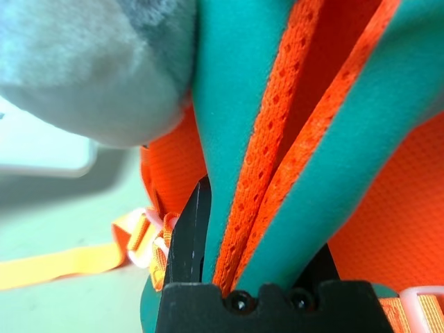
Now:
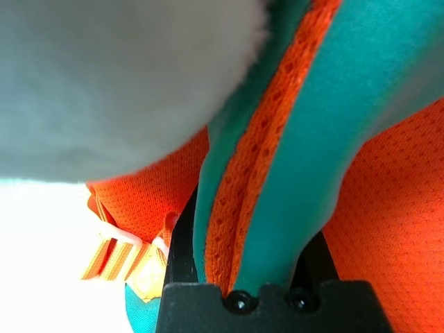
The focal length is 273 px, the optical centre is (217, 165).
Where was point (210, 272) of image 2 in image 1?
moved
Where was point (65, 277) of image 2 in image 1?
out of view
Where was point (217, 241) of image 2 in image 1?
moved
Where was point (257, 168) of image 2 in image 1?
moved
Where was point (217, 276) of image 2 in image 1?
moved
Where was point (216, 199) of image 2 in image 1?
moved
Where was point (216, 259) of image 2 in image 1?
moved
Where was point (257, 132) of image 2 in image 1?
moved
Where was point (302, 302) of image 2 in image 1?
on the gripper
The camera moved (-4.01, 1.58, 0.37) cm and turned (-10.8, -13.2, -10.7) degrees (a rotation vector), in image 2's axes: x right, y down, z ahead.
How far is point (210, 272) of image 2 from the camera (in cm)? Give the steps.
In image 1: it moved, so can't triangulate
Estimated depth: about 7.7 cm
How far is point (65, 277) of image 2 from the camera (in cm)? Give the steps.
In image 1: out of view, so can't triangulate
Estimated depth: about 19.0 cm
